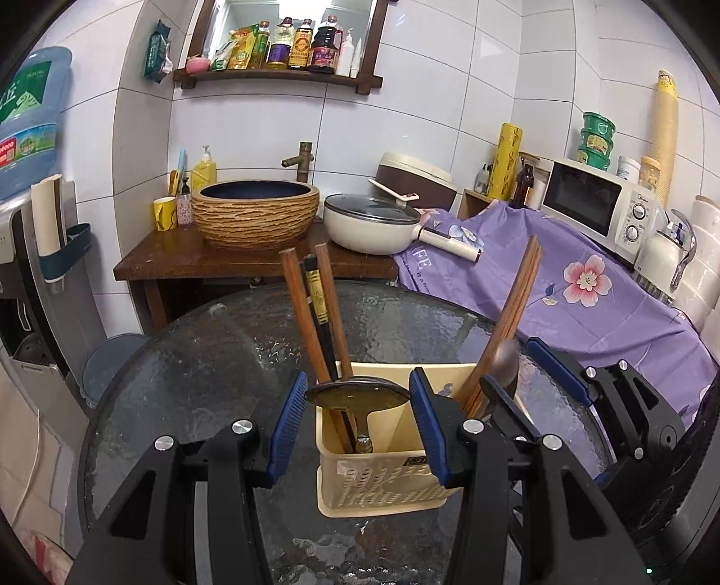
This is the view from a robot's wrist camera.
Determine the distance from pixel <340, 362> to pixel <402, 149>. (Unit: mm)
1078
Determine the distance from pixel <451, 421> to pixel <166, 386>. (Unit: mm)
370
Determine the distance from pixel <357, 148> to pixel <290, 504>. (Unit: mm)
1096
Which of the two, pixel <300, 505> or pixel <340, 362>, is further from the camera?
pixel <300, 505>
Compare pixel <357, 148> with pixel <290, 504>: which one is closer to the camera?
pixel <290, 504>
